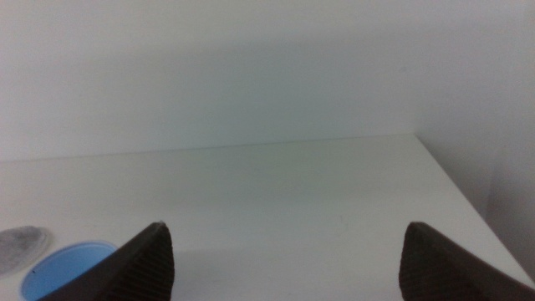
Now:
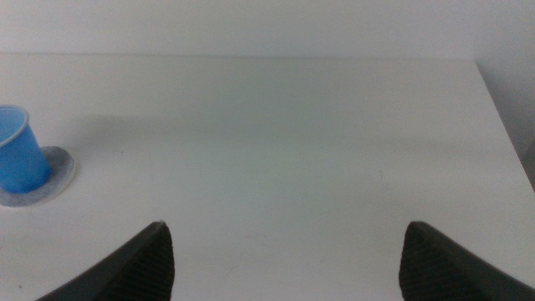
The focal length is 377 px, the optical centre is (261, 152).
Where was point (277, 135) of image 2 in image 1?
[244, 200]
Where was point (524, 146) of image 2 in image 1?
[483, 212]
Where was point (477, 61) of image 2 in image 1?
[417, 134]
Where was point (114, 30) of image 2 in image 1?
[95, 131]
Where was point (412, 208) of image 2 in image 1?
[371, 245]
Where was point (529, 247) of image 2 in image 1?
hidden
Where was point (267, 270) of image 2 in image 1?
out of view
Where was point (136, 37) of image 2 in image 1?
[116, 135]
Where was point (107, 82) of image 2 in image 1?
[86, 174]
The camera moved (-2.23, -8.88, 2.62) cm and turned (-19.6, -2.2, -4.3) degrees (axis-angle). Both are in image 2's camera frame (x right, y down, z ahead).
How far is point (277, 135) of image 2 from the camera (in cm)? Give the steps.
Match in image 1: (244, 200)
Lens distortion: small
With the camera's turn undone = (244, 200) rotated by (19.6, 2.2, 4.3) degrees = (260, 69)
Parallax in y = 69 − 135 = -66 px
Pixels from centre = 69 − 152 = -83 px
Depth = (focal length × move down − pixels from centre × move ahead) / parallax = (377 × (-8.88) − (-83) × 2.62) / (-66) = (-3347.76 − (-217.46)) / (-66) = -3130.3 / (-66) = 47.4 cm
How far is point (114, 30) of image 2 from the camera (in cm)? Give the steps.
Match in image 1: (95, 131)
Lens distortion: small
With the camera's turn undone = (95, 131) rotated by (19.6, 2.2, 4.3) degrees = (106, -18)
Parallax in y = -18 − 30 = -48 px
Pixels from centre = -18 − 152 = -170 px
Depth = (focal length × move down − pixels from centre × move ahead) / parallax = (377 × (-8.88) − (-170) × 2.62) / (-48) = (-3347.76 − (-445.4)) / (-48) = -2902.36 / (-48) = 60.5 cm
